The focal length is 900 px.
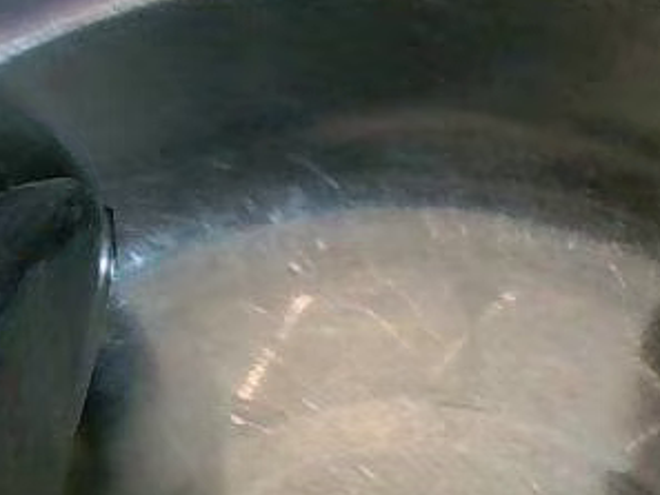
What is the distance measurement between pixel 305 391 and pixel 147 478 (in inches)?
0.77

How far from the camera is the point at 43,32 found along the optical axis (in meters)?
0.09

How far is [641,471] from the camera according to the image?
9.8 centimetres

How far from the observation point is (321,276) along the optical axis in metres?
0.11

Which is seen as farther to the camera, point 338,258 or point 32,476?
point 338,258

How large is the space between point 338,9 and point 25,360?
4.8 cm

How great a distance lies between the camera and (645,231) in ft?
0.35

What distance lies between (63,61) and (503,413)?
6.0cm

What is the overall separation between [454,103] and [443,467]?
40 mm

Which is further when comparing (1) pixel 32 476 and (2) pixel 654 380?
(2) pixel 654 380

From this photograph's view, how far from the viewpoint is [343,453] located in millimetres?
100

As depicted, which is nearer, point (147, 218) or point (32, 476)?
point (32, 476)

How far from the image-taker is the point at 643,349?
10.3cm

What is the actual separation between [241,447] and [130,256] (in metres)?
0.03

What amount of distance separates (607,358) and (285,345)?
3.6cm

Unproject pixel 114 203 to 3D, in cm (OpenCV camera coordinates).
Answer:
(-2.5, -0.5, 10.5)

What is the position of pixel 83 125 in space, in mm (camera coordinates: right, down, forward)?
(-28, -14, 99)

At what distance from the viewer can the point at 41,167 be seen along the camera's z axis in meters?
0.10

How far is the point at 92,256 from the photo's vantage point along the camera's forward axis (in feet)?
0.30

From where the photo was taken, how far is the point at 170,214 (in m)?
0.11

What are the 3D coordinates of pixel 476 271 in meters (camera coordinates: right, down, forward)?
(0.017, 0.003, 0.107)
